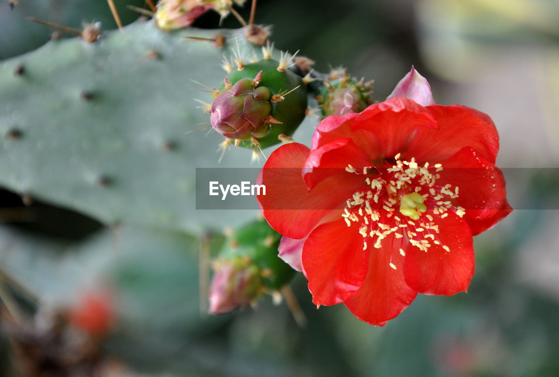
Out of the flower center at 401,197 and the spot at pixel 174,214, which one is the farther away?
Probably the spot at pixel 174,214.
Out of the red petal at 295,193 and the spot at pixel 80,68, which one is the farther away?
Probably the spot at pixel 80,68.
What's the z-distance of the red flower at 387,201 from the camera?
The red flower at 387,201 sits about 18.4 cm away.
